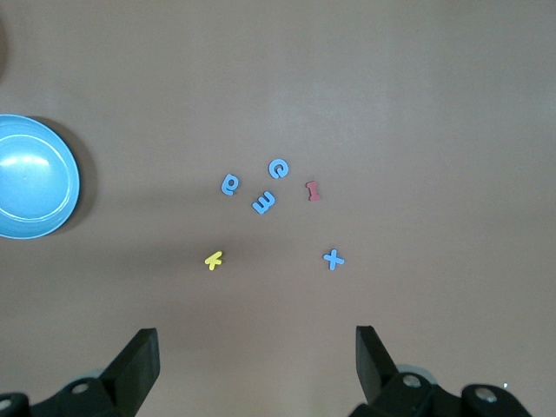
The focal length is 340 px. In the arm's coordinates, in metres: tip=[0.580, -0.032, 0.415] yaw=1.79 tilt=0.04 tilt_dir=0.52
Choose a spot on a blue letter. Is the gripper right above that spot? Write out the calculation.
Blue letter: at (263, 204)
Spot straight below the gripper: (267, 206)
Error right in the picture ≈ -0.007 m
Error up in the picture ≈ 0.004 m
Picture right, in the arm's axes = (cos(yaw), sin(yaw)) = (cos(1.79), sin(1.79)) = (-0.217, 0.976)
Picture up, in the arm's axes = (-sin(yaw), cos(yaw)) = (-0.976, -0.217)
Move = error right × picture right + error up × picture up = -0.007 × (-0.217, 0.976) + 0.004 × (-0.976, -0.217) = (-0.002, -0.008) m
New position = tip + move = (0.580, -0.032) + (-0.002, -0.008) = (0.578, -0.040) m
Length of the move = √((-0.002)² + (-0.008)²) = 0.008 m
Lined up (within 0.02 m)? 0.008 < 0.02, so yes
